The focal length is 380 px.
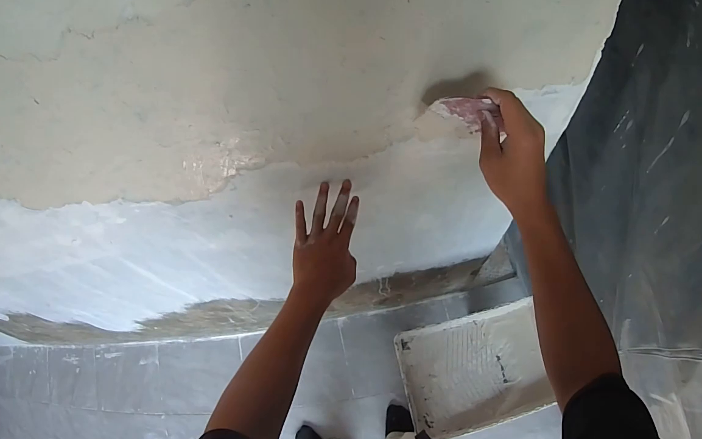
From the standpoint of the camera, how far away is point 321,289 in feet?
1.558

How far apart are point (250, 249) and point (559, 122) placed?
0.582 m

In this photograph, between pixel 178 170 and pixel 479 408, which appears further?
pixel 479 408

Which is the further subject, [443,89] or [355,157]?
[355,157]

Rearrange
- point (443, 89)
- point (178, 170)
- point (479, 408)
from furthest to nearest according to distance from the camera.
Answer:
1. point (479, 408)
2. point (178, 170)
3. point (443, 89)

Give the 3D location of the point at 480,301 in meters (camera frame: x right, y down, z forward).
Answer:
(0.495, 0.324, 1.370)

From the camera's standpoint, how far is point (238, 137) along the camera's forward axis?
0.422m

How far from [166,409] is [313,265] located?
1324 millimetres

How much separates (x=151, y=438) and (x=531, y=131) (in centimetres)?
167.2

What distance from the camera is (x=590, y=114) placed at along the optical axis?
0.557 m

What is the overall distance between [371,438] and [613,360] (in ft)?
3.516

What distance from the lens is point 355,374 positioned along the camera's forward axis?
1.298m

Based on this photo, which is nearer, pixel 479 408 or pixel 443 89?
pixel 443 89

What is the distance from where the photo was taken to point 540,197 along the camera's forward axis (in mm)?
338

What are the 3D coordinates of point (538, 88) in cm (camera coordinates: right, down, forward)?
(23.8, -16.6, 41.4)

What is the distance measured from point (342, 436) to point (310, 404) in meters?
0.168

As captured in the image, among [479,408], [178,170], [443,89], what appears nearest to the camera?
[443,89]

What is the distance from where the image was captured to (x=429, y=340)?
860mm

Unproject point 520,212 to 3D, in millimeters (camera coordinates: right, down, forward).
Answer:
(169, -5, 349)

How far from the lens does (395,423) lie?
3.839 ft

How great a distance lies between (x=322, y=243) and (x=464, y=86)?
0.279m

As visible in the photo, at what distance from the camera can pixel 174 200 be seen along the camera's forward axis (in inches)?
20.10

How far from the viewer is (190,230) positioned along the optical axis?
1.951 feet
